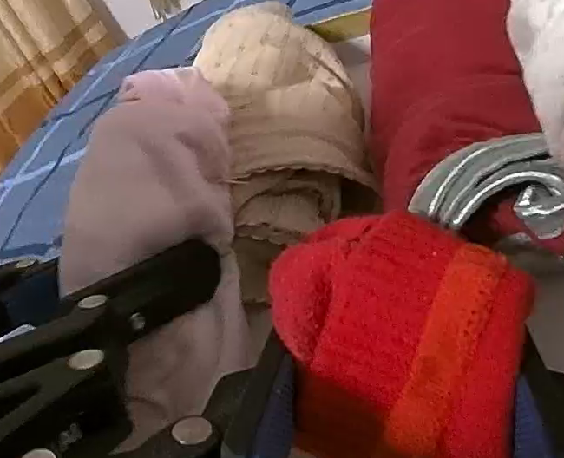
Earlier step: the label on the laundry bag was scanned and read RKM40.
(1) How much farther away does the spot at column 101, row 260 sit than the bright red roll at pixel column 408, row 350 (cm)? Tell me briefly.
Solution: 3.0 cm.
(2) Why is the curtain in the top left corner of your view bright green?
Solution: The curtain isn't green; it is in yellowish-gold and tan tones.
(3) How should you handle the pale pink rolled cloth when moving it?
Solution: Grip it gently around the middle and keep it rolled so that it doesn't come undone.
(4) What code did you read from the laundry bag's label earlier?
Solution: It was RKM40.
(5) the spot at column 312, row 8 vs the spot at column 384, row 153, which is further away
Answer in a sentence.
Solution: My answer is the spot at column 312, row 8.
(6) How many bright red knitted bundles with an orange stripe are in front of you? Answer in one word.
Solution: One
